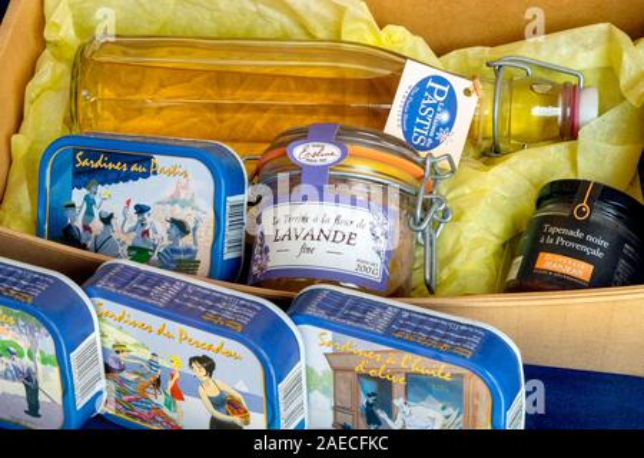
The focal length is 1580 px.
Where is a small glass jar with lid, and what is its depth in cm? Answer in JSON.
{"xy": [335, 211], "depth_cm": 76.5}
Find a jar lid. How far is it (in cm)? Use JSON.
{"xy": [359, 148], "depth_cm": 78.1}
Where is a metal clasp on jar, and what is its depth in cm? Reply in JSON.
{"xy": [432, 213], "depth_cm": 78.4}
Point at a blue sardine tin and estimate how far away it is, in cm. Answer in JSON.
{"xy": [404, 367], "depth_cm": 70.3}
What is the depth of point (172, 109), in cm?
90.5
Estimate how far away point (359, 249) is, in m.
0.762
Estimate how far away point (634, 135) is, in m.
0.870
